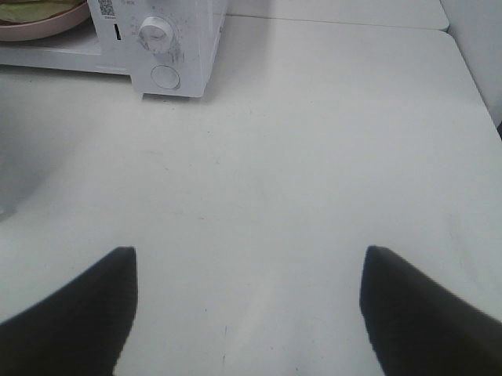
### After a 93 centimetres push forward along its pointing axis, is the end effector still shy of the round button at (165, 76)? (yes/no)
No.

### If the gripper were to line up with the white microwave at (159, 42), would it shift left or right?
Left.

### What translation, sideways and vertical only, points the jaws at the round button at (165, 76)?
Left: 10 centimetres / up: 1 centimetre.

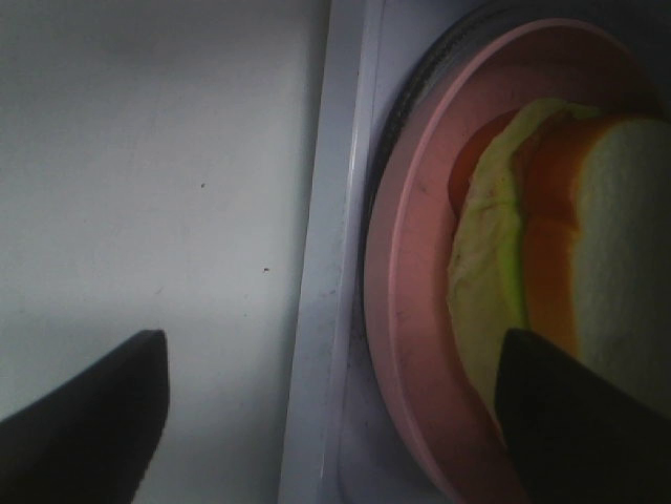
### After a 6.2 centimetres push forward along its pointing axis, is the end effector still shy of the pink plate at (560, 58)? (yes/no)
Yes.

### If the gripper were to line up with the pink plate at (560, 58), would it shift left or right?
Right.

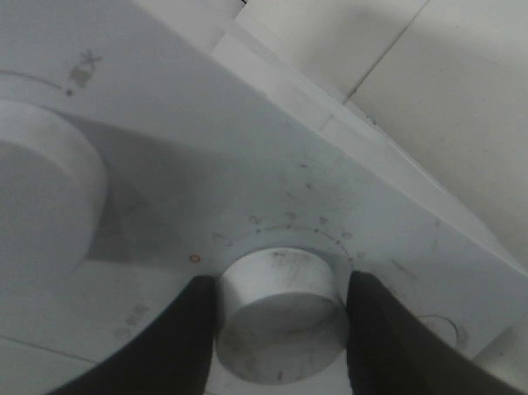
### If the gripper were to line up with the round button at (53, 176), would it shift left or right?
Left.

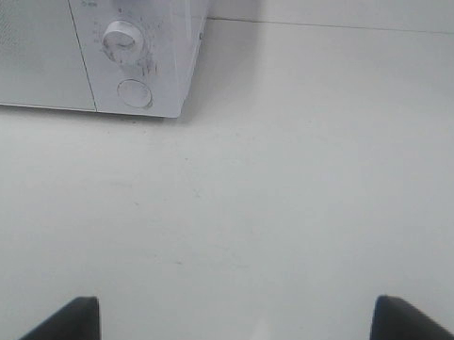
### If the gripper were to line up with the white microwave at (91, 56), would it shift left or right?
Left.

